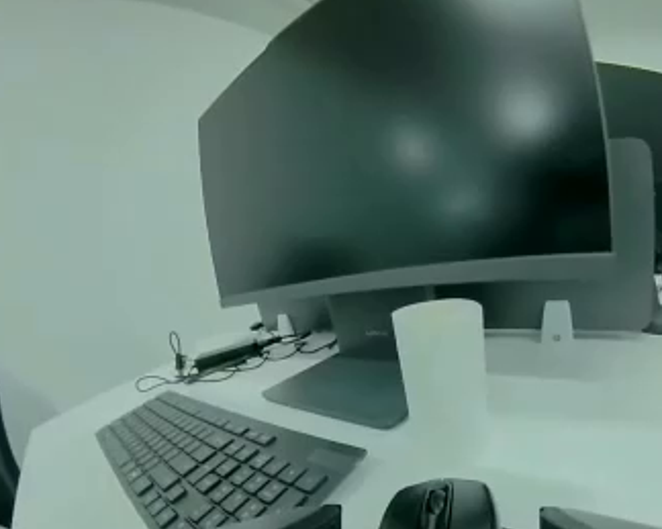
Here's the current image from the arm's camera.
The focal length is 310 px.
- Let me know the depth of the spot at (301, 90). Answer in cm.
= 34.0
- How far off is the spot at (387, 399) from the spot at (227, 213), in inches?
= 13.6
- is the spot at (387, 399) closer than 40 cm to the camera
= yes
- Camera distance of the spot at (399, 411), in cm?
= 23.9
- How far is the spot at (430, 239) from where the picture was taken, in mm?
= 240
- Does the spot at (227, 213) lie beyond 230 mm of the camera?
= yes
